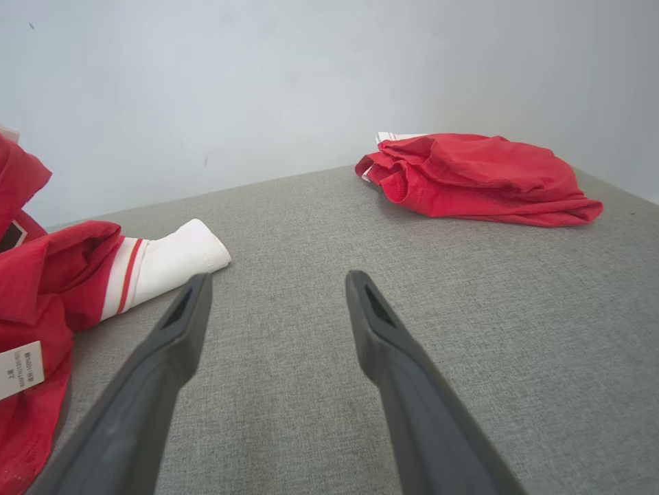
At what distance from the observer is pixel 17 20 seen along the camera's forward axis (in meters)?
0.39

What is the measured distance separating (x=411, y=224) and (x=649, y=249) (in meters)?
0.16

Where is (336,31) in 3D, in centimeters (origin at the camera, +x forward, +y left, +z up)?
(48.6, -0.9, 31.1)

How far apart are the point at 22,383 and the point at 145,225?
21.6cm

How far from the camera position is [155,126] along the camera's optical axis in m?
0.50

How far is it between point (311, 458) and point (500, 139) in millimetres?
337

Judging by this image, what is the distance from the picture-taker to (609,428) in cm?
15.7

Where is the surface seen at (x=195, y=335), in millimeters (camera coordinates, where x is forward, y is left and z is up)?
(85, 35, -23)

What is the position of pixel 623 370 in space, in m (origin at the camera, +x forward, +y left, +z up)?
(0.179, -0.146, -0.061)

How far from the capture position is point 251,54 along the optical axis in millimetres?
477

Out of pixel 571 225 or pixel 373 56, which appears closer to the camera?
pixel 571 225

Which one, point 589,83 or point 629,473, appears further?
point 589,83

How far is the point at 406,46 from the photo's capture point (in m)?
0.52

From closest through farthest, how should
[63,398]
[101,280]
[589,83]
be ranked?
[63,398] < [101,280] < [589,83]

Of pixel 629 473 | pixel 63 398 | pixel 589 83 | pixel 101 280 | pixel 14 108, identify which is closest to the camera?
pixel 629 473

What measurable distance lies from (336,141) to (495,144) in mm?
287

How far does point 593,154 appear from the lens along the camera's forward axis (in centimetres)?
67.5

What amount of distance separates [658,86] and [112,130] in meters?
0.93

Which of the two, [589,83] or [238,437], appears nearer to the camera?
[238,437]

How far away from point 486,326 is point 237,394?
0.14m

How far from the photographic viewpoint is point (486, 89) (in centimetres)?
57.4

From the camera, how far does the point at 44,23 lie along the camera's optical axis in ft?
1.30

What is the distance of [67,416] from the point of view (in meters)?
0.17
